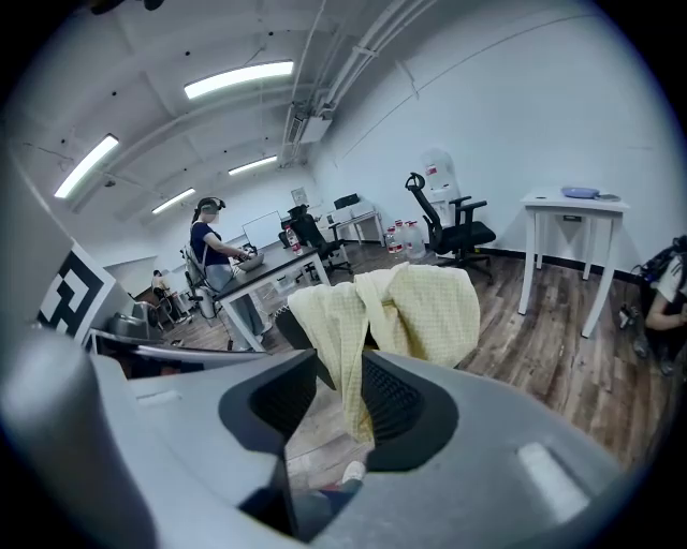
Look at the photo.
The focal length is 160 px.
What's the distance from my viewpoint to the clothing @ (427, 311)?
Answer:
Maybe 0.17 m.
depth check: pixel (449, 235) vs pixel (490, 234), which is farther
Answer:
My answer is pixel (449, 235).
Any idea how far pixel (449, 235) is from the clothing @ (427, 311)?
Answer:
About 1.45 m.
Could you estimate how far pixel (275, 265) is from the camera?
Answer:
It's 1.13 m away.
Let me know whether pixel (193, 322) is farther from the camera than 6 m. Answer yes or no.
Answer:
no
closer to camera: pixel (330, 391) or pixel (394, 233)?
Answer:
That's pixel (330, 391).
